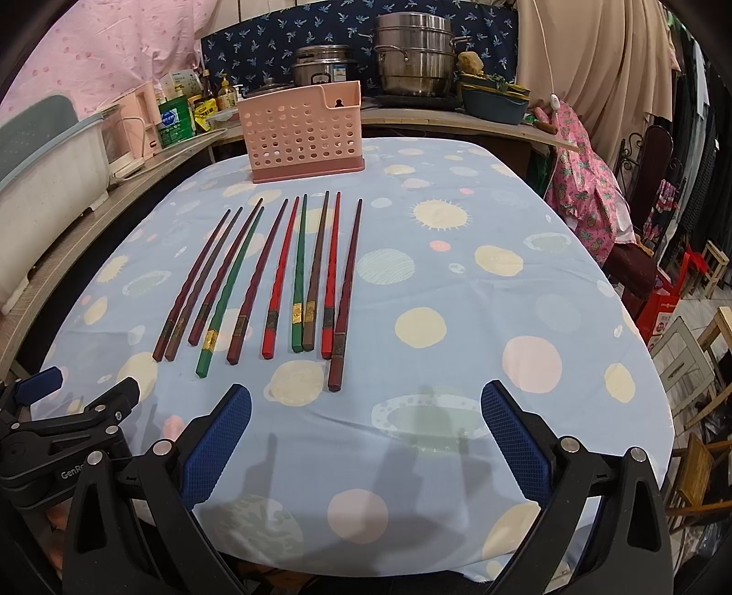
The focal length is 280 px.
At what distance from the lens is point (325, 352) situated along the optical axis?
17.8cm

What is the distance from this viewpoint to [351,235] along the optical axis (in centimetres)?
27.3

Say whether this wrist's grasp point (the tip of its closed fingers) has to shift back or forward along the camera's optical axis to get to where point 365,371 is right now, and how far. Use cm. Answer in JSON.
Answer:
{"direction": "forward", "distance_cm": 4.3}

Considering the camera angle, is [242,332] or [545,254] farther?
[545,254]

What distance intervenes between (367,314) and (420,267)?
68mm

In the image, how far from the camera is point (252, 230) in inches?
11.52

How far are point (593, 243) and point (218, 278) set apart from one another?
3.548 ft

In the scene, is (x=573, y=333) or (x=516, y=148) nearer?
(x=573, y=333)

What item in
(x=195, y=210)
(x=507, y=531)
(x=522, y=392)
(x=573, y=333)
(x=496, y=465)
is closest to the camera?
(x=507, y=531)

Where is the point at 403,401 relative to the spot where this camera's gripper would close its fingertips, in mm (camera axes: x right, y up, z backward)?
(19, -18, -28)

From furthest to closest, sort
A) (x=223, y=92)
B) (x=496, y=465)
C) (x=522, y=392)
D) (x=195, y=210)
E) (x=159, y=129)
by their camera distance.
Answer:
(x=223, y=92)
(x=159, y=129)
(x=195, y=210)
(x=522, y=392)
(x=496, y=465)

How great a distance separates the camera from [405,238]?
0.265 meters

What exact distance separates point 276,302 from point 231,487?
5.42 inches

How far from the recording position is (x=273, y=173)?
1.306ft

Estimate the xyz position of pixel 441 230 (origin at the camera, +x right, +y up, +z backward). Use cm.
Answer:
(7.4, 7.8, -27.4)

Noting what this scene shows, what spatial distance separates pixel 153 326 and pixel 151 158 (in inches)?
28.32

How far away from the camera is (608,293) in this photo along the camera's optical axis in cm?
20.3

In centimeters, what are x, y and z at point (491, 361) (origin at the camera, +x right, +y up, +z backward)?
(8.0, -3.5, -17.0)

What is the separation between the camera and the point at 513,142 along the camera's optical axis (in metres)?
0.699

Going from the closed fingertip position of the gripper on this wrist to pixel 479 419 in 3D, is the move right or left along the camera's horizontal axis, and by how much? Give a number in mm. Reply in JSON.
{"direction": "right", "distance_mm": 63}

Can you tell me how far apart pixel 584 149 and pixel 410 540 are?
1142 millimetres

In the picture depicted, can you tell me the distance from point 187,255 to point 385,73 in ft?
2.850

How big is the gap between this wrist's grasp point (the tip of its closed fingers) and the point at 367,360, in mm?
49

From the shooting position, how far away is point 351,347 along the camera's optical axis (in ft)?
0.609

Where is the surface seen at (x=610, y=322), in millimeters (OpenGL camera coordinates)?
(213, -13, -180)

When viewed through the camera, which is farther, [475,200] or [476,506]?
[475,200]

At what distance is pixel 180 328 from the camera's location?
199mm
